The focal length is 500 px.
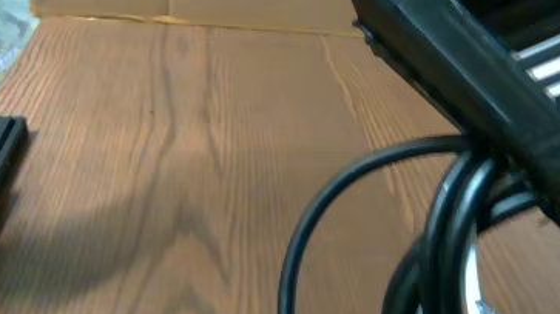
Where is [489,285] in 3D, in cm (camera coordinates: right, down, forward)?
(18.8, 11.6, 43.8)

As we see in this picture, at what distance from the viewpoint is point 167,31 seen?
836mm

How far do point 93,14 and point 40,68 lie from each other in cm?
20.3

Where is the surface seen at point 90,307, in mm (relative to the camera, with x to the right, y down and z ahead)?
(-143, 113, 369)

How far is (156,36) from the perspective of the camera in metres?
0.819

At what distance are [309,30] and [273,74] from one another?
0.629ft

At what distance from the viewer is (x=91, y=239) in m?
0.429

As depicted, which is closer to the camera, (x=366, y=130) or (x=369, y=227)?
(x=369, y=227)

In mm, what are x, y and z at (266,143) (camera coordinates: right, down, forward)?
(-16, -14, 589)

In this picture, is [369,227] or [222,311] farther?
[369,227]

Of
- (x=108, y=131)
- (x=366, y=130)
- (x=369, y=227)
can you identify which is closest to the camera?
(x=369, y=227)

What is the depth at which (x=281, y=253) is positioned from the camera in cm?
44.2

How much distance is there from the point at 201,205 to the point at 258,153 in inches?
4.47

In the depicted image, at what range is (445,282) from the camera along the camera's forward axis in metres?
0.094

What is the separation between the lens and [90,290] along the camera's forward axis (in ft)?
1.255

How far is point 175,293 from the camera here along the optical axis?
1.277 ft

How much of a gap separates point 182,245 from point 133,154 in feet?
0.495

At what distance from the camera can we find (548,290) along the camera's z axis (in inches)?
17.36

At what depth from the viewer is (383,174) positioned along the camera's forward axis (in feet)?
1.854

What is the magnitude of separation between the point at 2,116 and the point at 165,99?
0.616 ft

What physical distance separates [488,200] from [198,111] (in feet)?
1.829

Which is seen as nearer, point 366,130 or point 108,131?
point 108,131

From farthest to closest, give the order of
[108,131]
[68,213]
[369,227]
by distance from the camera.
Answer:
1. [108,131]
2. [369,227]
3. [68,213]
